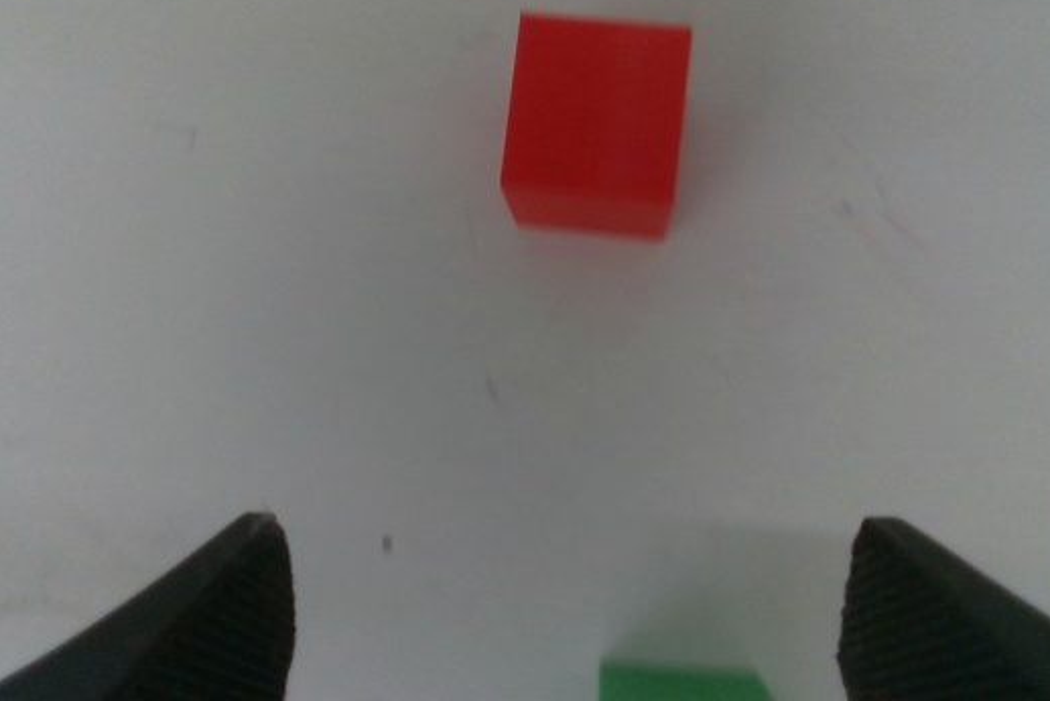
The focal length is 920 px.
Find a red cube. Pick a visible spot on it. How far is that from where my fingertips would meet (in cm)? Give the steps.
Where the fingertips would meet: at (569, 578), depth: about 11.9 cm
Red cube: at (602, 70), depth: about 25.3 cm
Ahead = object depth - fingertip depth = 25.3 - 11.9 = 13.4 cm
Right of the fingertips: about 1.6 cm
Down from the fingertips: about -10.4 cm
Straight-line distance = sqrt(ahead^2 + right^2 + down^2) = sqrt(13.4^2 + 1.6^2 + (-10.4)^2) = 17.0 cm
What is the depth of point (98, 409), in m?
0.314
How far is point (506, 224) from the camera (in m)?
0.311
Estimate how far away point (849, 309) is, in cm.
30.2
